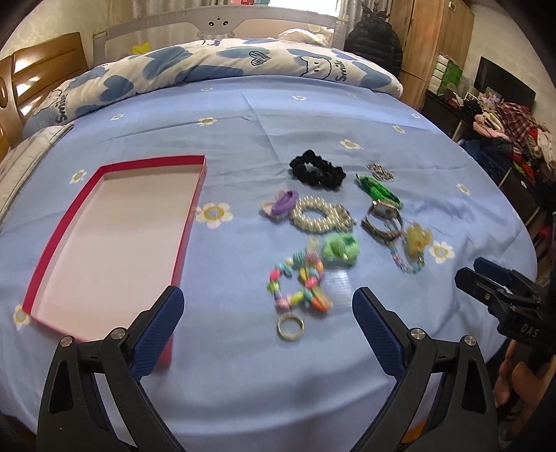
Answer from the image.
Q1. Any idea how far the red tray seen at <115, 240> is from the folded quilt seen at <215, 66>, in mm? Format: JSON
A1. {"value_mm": 777}

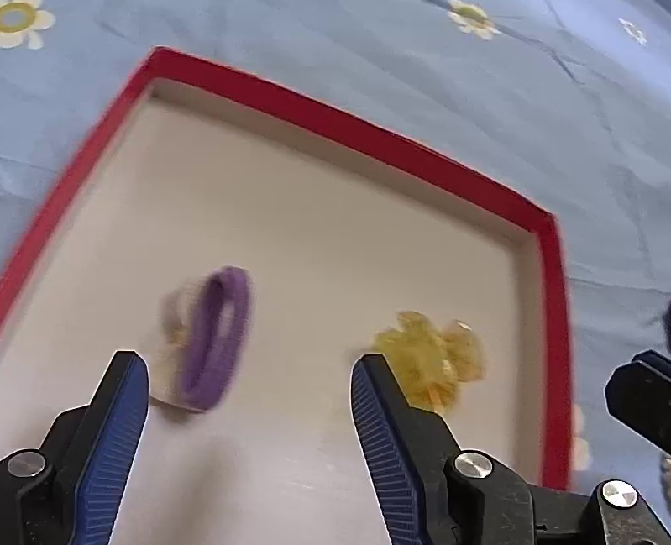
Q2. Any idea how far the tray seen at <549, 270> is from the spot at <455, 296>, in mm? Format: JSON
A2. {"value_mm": 52}

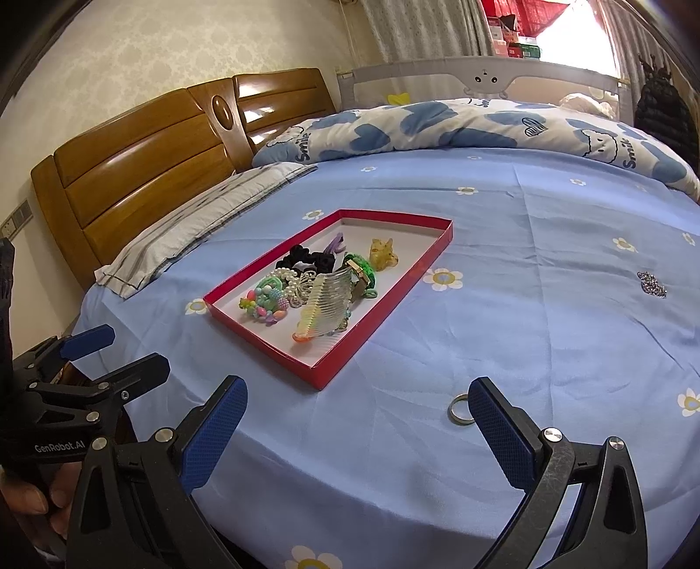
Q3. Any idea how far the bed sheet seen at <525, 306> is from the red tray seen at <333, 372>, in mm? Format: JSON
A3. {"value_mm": 195}

